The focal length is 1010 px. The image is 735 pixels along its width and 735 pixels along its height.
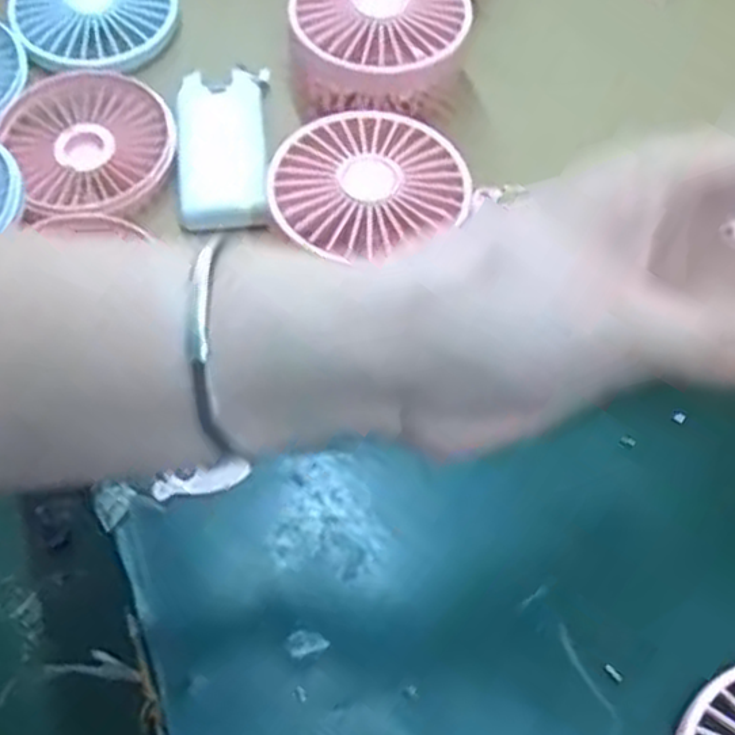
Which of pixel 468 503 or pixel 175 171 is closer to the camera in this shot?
pixel 468 503

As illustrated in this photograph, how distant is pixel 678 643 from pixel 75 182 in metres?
0.337

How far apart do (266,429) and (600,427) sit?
0.191 meters

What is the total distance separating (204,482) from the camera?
1.355 ft

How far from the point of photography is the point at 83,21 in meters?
0.525

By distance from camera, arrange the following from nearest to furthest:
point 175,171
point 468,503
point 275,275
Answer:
point 275,275
point 468,503
point 175,171

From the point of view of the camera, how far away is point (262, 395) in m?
0.276

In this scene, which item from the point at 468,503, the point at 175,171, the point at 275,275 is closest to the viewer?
the point at 275,275

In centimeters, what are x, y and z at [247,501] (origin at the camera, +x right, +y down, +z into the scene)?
(-4.9, 5.5, 41.2)

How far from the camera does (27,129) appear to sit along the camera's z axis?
503mm

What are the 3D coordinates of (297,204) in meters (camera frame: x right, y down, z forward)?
(-0.030, -0.070, 0.439)

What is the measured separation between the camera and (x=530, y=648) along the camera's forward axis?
1.241 feet

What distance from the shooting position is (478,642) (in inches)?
14.93

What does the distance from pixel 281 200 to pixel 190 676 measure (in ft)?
0.664

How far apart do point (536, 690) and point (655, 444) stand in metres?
0.120

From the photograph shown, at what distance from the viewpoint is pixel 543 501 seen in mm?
411

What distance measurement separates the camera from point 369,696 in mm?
369

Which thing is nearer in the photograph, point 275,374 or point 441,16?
point 275,374

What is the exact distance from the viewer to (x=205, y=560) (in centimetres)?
39.7

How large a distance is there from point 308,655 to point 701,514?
169 millimetres

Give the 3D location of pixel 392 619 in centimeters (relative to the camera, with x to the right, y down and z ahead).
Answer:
(1.0, 9.7, 38.5)

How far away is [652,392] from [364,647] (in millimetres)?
167
